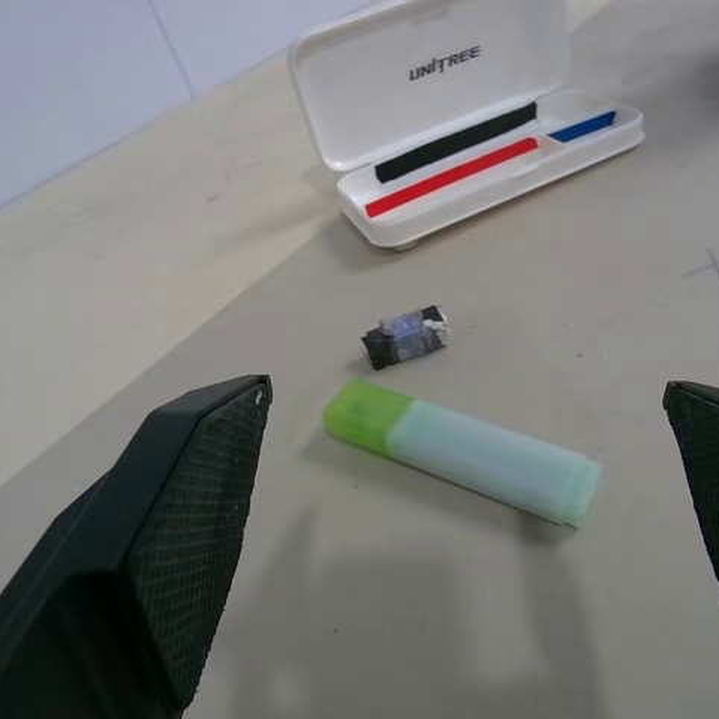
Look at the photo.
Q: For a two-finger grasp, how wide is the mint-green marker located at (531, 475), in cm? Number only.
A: 2.3
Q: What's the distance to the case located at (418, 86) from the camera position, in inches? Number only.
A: 13.4
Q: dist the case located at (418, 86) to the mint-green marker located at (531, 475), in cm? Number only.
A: 25.3
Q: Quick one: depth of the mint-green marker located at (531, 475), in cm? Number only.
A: 18.6
